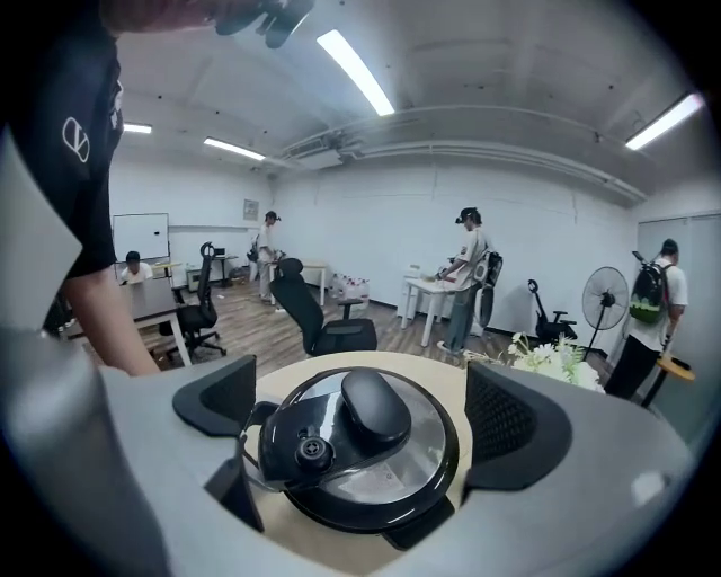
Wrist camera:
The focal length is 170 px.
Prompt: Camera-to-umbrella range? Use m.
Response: Not in frame

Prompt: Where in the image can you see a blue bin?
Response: No blue bin in this image

Prompt: Where along the depth axis is the spot at x=401, y=259, counting from the camera? Use m.
Response: 3.04

Prompt: For my depth test, please say which of the spot at x=246, y=344 and the spot at x=424, y=237 is the farther object.
Response: spot at x=424, y=237

